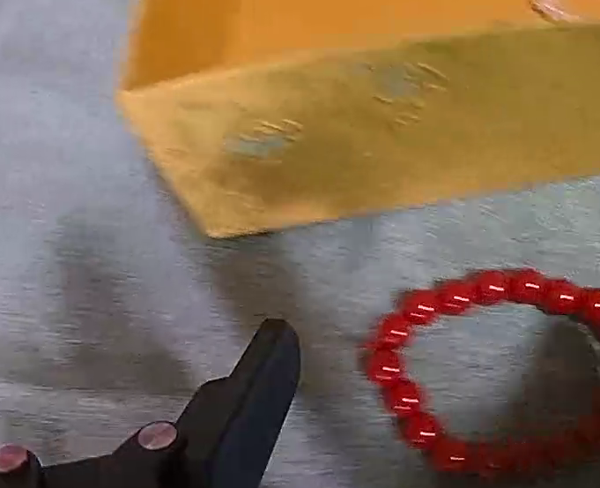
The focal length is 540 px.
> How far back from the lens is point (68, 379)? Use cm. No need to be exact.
about 16cm
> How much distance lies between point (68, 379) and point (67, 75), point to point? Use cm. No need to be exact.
about 14cm
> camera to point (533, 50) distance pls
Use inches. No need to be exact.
about 4in
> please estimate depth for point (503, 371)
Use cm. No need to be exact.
about 13cm
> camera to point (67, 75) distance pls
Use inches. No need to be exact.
about 9in
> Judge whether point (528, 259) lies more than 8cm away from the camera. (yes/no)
yes
